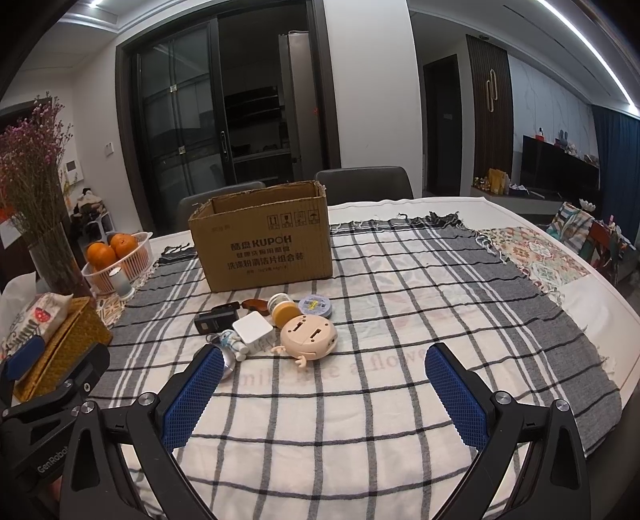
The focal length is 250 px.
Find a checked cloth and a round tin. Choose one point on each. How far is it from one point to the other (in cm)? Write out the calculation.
Checked cloth: at (400, 320), depth ≈ 34.2 cm
Round tin: at (316, 306), depth ≈ 36.0 cm
Difference in the image plane ≈ 12.4 cm
Depth difference = 36.0 - 34.2 = 1.8 cm
Total distance = √(difference in the image plane² + depth difference²) = √(12.4² + 1.8²) = 12.5 cm
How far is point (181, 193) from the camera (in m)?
1.582
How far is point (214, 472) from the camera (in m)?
0.173
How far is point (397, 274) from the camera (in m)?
0.438
